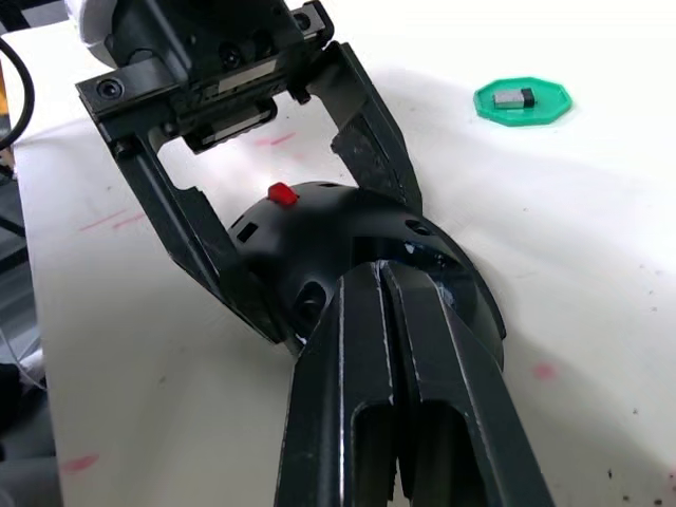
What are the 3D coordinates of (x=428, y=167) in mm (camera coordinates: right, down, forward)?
(43, -38, 187)

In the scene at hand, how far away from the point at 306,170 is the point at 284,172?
0.45 inches

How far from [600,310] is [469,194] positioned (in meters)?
0.068

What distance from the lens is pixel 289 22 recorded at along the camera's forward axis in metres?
0.121

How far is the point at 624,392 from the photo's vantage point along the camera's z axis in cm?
10.6

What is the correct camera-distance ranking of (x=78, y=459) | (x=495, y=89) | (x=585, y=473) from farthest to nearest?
1. (x=495, y=89)
2. (x=78, y=459)
3. (x=585, y=473)

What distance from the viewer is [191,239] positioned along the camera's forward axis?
0.371 feet

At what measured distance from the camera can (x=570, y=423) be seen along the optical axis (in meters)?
0.104

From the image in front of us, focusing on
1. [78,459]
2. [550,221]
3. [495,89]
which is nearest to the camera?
[78,459]

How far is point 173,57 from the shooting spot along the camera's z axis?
0.363ft

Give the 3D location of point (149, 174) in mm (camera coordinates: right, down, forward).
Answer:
(-52, -21, 114)

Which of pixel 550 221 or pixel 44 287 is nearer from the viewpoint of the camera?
pixel 550 221

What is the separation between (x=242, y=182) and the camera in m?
0.205

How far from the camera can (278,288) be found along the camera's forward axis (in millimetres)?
119

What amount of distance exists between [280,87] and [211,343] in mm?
95

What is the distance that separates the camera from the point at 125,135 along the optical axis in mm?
112

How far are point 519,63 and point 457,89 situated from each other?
0.045 meters

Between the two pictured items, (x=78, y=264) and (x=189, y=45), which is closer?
(x=189, y=45)

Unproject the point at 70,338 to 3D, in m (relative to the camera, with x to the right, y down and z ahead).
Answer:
(-0.100, 0.034, 0.153)

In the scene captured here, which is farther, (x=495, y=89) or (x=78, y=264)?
(x=495, y=89)

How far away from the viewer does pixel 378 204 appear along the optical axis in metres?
0.134

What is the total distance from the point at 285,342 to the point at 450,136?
13.5cm

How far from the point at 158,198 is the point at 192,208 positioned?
11 millimetres
